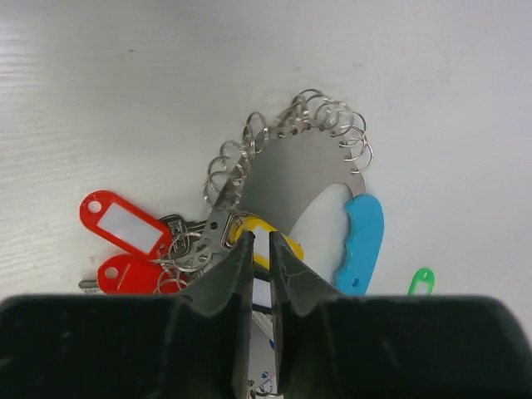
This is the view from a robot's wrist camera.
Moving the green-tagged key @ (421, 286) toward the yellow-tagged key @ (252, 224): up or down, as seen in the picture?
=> up
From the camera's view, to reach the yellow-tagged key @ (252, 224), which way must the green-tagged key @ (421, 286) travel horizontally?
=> left
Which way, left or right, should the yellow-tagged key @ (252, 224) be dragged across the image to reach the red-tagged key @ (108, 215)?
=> left
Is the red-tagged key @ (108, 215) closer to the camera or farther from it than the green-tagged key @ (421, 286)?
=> closer
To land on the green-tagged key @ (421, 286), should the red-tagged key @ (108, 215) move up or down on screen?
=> down
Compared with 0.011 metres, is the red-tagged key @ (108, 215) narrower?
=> no
